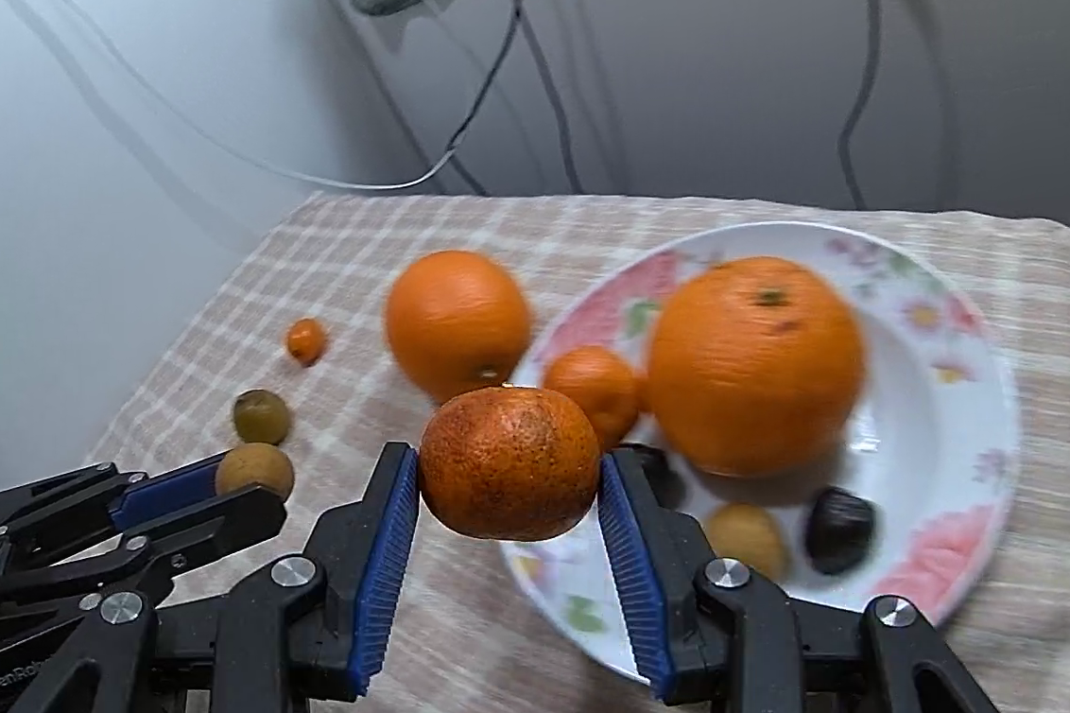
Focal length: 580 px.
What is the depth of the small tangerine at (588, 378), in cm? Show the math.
Actual span ≈ 3.3 cm
Endpoints: (564, 353), (633, 425)
Span in pixels = √((633 − 564)² + (425 − 353)²) = 100 px
Distance = focal length × actual span / span in pixels = 580 × 3.3 / 100 = 19.1 cm
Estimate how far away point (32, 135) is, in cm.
33.3
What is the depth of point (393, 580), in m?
0.090
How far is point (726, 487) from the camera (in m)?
0.184
